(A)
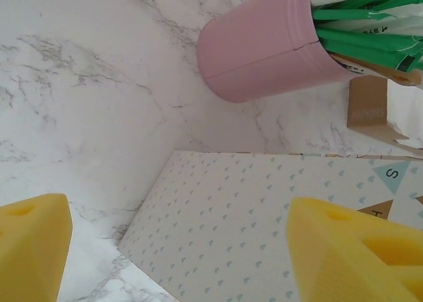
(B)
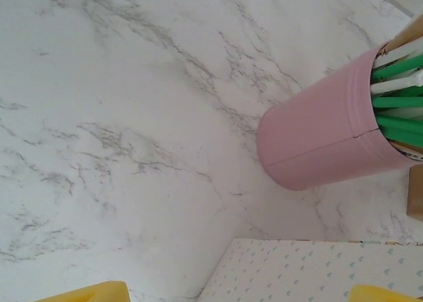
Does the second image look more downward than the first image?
no
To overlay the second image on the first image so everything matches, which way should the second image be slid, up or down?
up
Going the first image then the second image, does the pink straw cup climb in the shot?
no
